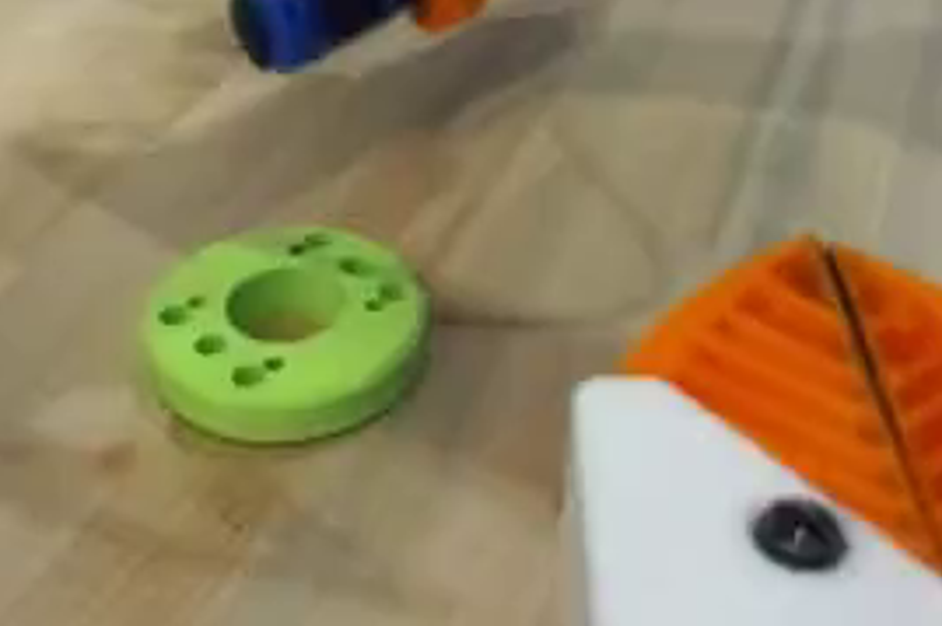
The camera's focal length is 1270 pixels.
Give the depth of the green disc at [285, 326] relative to the camera. Report lengths in mm. -> roughly 419 mm
Can I get the width of the green disc at [285, 326]? Report lengths in mm. -> roughly 86 mm
